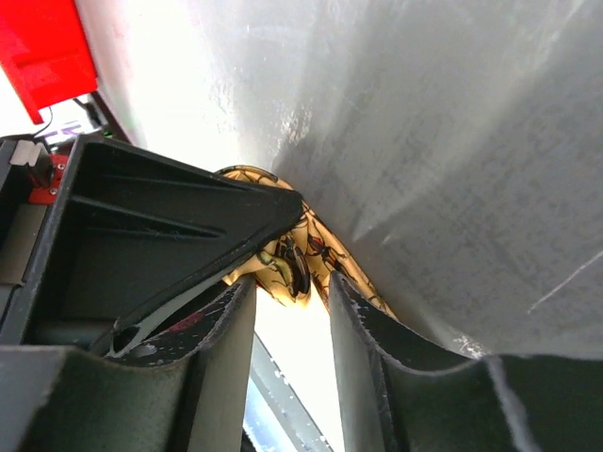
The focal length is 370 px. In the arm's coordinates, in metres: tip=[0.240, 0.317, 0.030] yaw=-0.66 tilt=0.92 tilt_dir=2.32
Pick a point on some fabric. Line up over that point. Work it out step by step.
Fabric: at (302, 258)
Going straight down, the gripper lands at: (292, 279)
Gap right in the picture ≈ 0.001 m
Gap up in the picture ≈ 0.010 m
Picture right, in the arm's axes = (cos(yaw), sin(yaw)) = (cos(-0.66), sin(-0.66)) = (0.790, -0.613)
Picture up, in the arm's axes = (-sin(yaw), cos(yaw)) = (0.613, 0.790)
Move = gap right × picture right + gap up × picture up = 0.001 × (0.790, -0.613) + 0.010 × (0.613, 0.790) = (0.007, 0.007) m
Target = tip + move = (0.240, 0.317) + (0.007, 0.007) = (0.247, 0.324) m
Distance to move = √(0.007² + 0.007²) = 0.010 m
Lined up to begin with (within 0.02 m)? 0.010 < 0.02, so yes
